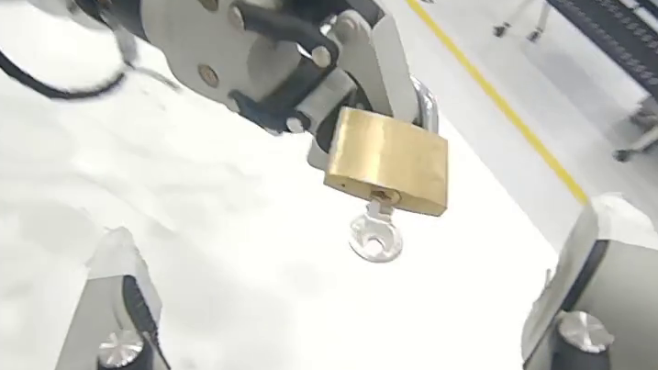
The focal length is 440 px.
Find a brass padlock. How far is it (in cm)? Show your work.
Pixel: (382, 158)
Edges: (332, 145), (447, 178)
Span in the image = sqrt((447 - 332)**2 + (178 - 145)**2) = 120 px
Actual span ~ 4.2 cm
Distance from the camera = focal length * actual span / span in the image = 440 * 4.2 / 120 = 15.4 cm
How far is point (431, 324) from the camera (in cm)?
37.8
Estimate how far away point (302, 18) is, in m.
0.16
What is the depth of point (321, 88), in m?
0.18
